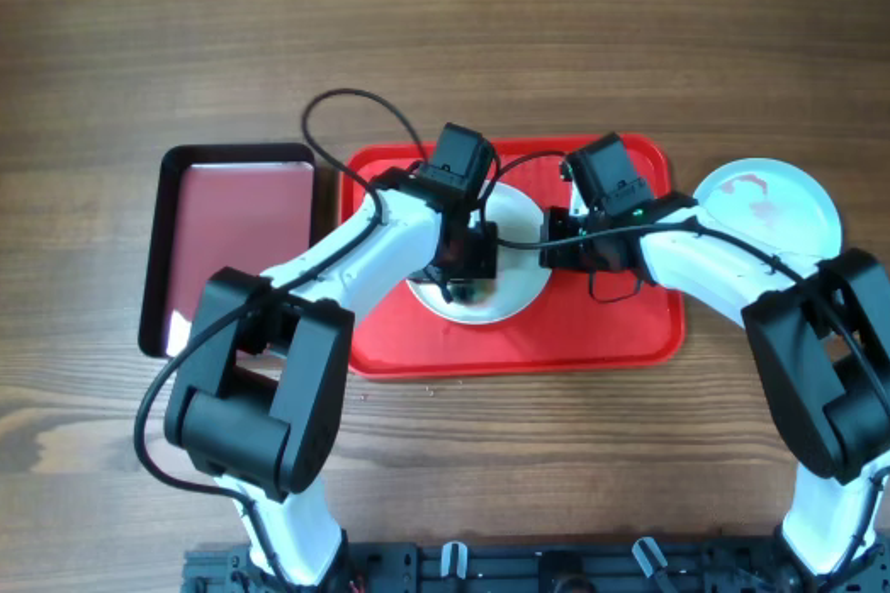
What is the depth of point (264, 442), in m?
0.475
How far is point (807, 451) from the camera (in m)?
0.512
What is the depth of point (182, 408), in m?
0.481
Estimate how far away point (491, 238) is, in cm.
83.7
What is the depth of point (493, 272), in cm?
83.0
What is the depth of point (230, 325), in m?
0.475
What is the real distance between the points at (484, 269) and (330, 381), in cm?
36.6
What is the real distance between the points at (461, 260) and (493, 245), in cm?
5.2
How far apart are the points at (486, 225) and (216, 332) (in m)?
0.404
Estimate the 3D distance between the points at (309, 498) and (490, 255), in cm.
33.2
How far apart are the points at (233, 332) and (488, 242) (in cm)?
39.4
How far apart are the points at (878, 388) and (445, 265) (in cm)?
43.5
